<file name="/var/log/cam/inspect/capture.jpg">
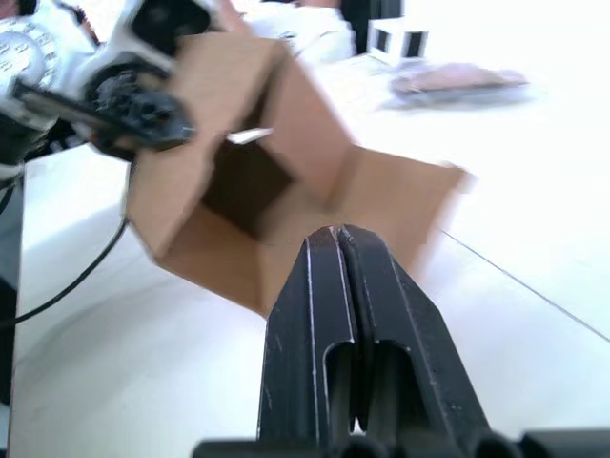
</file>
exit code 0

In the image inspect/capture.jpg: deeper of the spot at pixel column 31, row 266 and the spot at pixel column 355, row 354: the spot at pixel column 31, row 266
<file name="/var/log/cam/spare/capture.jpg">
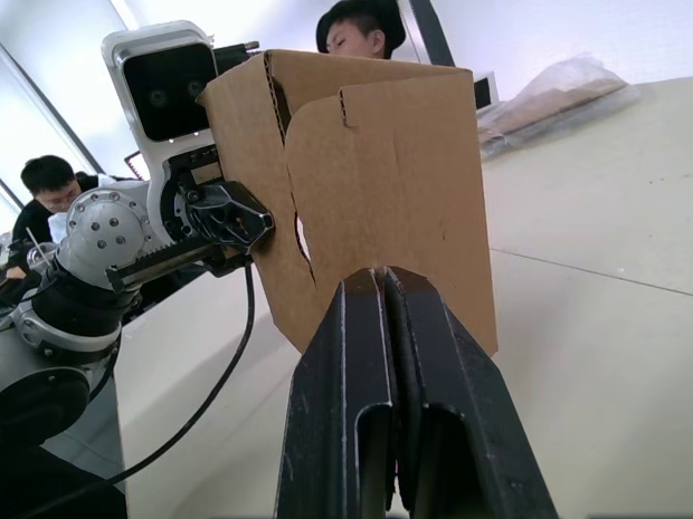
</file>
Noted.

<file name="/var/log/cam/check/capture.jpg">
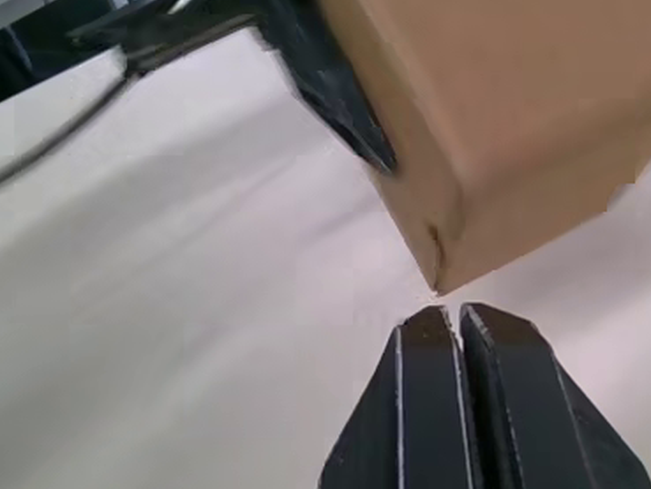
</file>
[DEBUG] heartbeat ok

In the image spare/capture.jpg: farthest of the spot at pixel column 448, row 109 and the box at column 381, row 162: the spot at pixel column 448, row 109
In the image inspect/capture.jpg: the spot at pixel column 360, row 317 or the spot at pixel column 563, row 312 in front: the spot at pixel column 360, row 317
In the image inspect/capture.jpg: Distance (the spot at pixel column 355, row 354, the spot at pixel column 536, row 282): 305 millimetres
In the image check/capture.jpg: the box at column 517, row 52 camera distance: 123 millimetres
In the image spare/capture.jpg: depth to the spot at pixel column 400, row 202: 122 millimetres
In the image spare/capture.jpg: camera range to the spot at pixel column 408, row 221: 124 millimetres
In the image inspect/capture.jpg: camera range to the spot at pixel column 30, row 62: 222 millimetres
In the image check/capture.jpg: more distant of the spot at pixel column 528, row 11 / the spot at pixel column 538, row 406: the spot at pixel column 528, row 11
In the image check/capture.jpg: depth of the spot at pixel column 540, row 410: 67 millimetres
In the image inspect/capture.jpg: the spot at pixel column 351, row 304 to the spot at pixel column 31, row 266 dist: 457 millimetres
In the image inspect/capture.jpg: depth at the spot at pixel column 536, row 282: 304 millimetres
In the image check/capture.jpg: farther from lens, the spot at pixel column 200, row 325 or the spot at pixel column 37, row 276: the spot at pixel column 37, row 276
